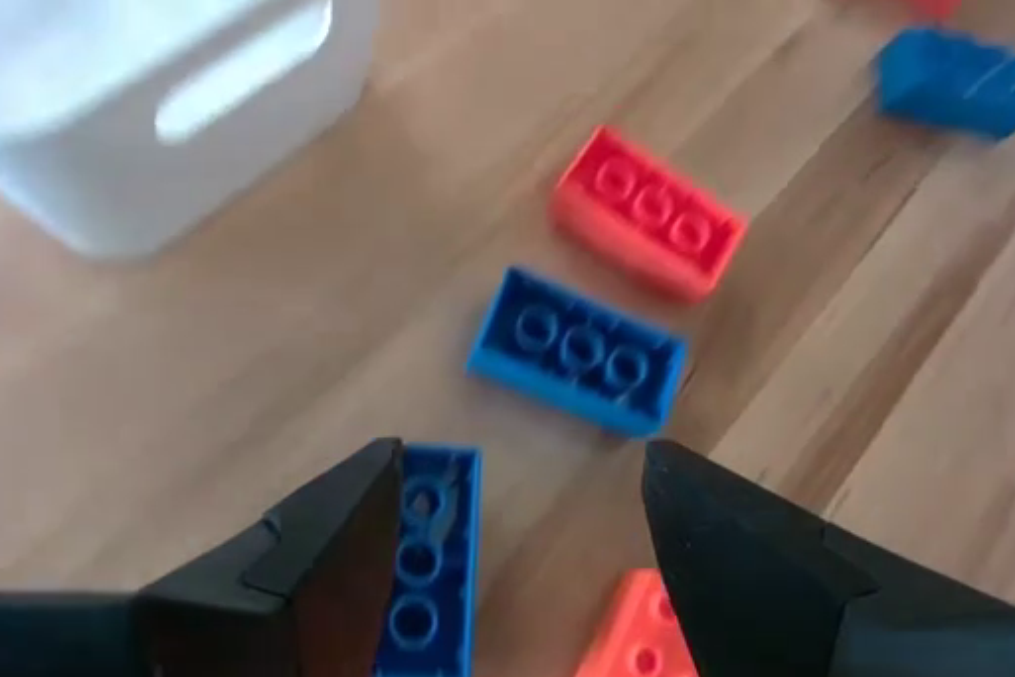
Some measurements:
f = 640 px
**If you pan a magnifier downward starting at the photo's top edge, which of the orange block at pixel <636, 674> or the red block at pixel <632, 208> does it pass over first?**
the red block

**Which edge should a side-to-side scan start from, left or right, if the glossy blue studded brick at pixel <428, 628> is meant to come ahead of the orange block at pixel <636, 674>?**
left

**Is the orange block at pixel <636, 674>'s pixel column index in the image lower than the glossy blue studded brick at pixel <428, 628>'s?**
no

